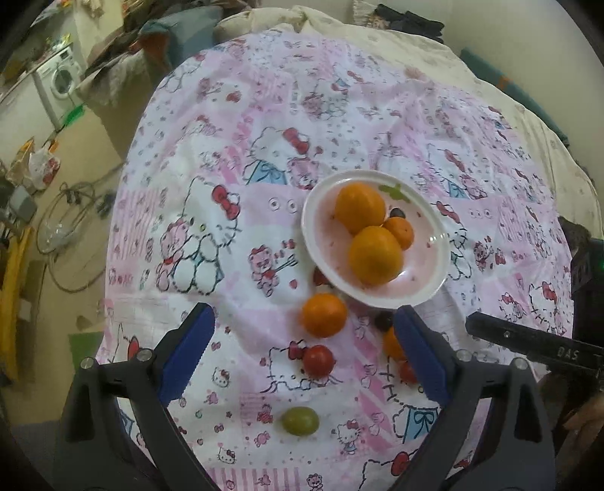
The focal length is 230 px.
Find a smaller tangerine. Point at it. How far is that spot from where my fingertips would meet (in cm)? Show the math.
Where the fingertips would meet: at (303, 303), depth ≈ 13.1 cm
Smaller tangerine: at (400, 232), depth ≈ 25.9 cm
Forward = object depth - fingertip depth = 25.9 - 13.1 = 12.8 cm
Right of the fingertips ≈ 11.5 cm
Down from the fingertips ≈ -4.7 cm
Distance = √(forward² + right² + down²) = √(12.8² + 11.5² + (-4.7)²) = 17.8 cm
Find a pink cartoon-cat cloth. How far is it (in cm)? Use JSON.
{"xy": [210, 158], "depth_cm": 27.3}
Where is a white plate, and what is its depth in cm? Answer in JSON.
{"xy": [434, 233], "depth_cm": 28.4}
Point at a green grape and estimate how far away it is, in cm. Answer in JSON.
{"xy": [301, 420], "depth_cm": 15.5}
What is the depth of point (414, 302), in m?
0.222
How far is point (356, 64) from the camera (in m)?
0.516
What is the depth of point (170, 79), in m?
0.274
